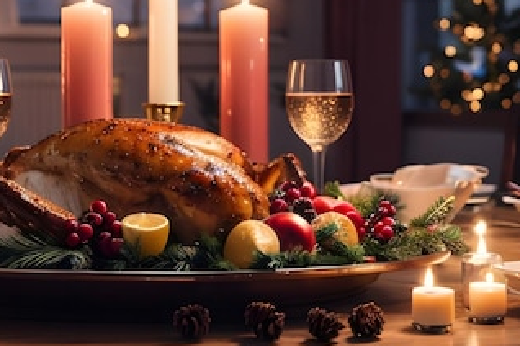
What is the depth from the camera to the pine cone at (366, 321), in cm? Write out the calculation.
Opposite edges: (366, 302), (366, 340)
Actual span parallel to the image plane ≈ 2.7 cm
Span in the image = 340 − 302 = 38 px
Focal length ≈ 1240 px
Depth = focal length × actual span / span in the image = 1240 × 2.7 / 38 = 88.1 cm
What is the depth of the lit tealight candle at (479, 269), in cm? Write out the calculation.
Opposite edges: (482, 220), (466, 309)
Actual span parallel to the image plane ≈ 7.3 cm
Span in the image = √((482 − 466)² + (309 − 220)²) = 90 px
Depth = focal length × actual span / span in the image = 1240 × 7.3 / 90 = 100.6 cm
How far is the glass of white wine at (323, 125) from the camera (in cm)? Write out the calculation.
Opposite edges: (319, 58), (319, 192)
Actual span parallel to the image plane ≈ 15.7 cm
Span in the image = 192 − 58 = 134 px
Depth = focal length × actual span / span in the image = 1240 × 15.7 / 134 = 145.3 cm
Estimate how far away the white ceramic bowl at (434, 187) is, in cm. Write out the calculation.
Opposite edges: (366, 185), (482, 179)
Actual span parallel to the image plane ≈ 13.3 cm
Span in the image = √((482 − 366)² + (185 − 179)²) = 116 px
Depth = focal length × actual span / span in the image = 1240 × 13.3 / 116 = 142.2 cm
